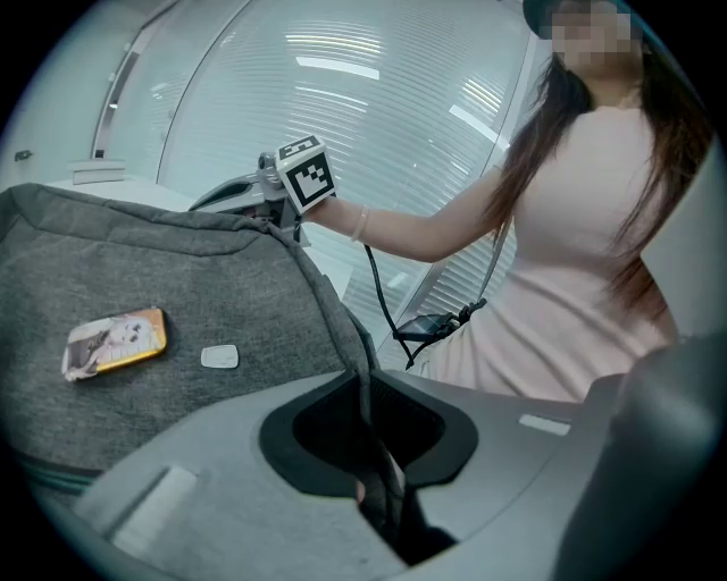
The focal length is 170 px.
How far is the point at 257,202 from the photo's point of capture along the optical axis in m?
0.170

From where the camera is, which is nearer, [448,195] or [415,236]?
[415,236]

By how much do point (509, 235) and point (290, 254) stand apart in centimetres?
57.2

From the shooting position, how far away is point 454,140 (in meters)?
0.325

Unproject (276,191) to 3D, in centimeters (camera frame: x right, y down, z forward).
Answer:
(-10.4, -11.5, 17.5)

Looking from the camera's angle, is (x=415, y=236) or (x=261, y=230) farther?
(x=415, y=236)

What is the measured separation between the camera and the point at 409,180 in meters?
0.378

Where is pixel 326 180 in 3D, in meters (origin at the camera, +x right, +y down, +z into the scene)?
(-0.046, -0.132, 0.188)

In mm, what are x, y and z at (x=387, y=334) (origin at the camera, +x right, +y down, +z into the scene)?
(78, 152, 550)

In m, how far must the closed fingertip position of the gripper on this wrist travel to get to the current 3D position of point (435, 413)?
0.056

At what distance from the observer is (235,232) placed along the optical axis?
148 mm

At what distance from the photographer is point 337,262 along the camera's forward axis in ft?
1.401

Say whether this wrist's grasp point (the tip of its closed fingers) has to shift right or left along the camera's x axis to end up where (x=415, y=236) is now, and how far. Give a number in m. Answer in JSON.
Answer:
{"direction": "right", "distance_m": 0.076}

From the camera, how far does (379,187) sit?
1.275 feet

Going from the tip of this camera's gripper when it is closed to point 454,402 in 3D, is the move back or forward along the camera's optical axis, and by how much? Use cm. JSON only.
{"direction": "back", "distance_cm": 4.5}

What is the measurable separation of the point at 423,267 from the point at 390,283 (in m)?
0.102

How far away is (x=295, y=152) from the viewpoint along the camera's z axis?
0.511 feet

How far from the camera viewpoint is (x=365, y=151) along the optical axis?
13.98 inches

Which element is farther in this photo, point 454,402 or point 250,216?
point 250,216

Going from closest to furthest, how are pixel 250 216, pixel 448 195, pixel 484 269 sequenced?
pixel 250 216
pixel 448 195
pixel 484 269

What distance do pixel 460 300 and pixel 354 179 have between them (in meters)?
0.452

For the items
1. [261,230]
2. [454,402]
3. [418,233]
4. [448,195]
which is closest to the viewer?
[454,402]

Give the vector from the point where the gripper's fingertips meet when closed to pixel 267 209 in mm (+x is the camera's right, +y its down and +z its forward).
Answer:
(-127, -151, 74)

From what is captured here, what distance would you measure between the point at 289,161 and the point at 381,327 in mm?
490

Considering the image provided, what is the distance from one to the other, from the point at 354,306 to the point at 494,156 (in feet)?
1.933

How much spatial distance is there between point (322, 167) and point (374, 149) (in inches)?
10.97

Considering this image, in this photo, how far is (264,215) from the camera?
0.188 m
